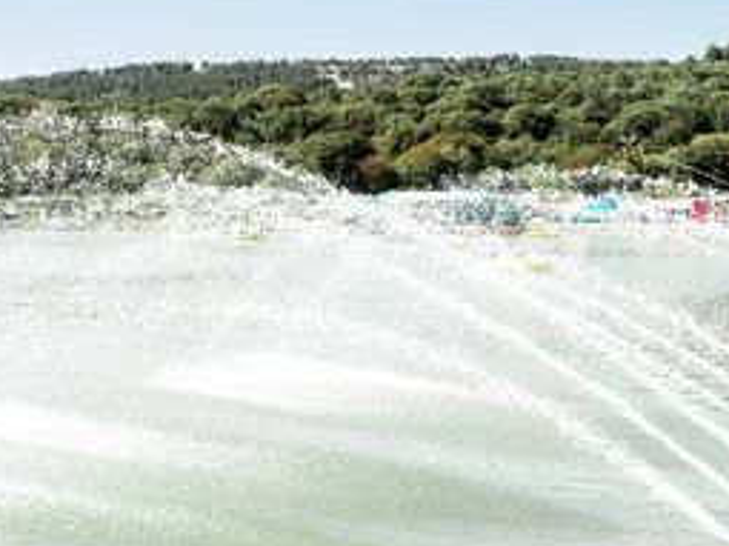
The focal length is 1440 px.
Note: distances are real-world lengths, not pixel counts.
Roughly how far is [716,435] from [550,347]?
20877mm

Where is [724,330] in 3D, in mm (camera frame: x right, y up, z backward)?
(16067, -2520, -64755)

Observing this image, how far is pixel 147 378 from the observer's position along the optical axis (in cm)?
4702

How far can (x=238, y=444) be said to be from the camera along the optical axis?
3546 centimetres

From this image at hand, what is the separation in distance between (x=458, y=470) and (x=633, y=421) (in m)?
8.07

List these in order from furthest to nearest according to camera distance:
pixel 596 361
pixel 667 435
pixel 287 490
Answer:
pixel 596 361 → pixel 667 435 → pixel 287 490

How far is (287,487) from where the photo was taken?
100 ft

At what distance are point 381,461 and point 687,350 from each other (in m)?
25.9

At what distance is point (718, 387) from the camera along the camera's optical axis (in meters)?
45.7

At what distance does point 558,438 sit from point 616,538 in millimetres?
9714

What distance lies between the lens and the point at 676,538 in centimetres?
2655

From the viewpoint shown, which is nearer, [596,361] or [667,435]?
[667,435]

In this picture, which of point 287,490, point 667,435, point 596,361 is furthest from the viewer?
point 596,361

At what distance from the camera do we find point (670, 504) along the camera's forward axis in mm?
29129

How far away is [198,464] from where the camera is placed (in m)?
33.1

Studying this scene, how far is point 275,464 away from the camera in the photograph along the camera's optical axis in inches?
1294

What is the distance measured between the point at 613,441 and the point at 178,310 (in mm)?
39853

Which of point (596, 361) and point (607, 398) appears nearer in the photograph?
point (607, 398)

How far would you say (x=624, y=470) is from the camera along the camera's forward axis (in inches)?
1274

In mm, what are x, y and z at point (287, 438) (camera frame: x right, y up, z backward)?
(-1920, -4094, -35977)

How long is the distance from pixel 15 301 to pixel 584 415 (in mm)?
46082

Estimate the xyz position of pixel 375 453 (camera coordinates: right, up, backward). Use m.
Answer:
(0.26, -4.22, -34.24)
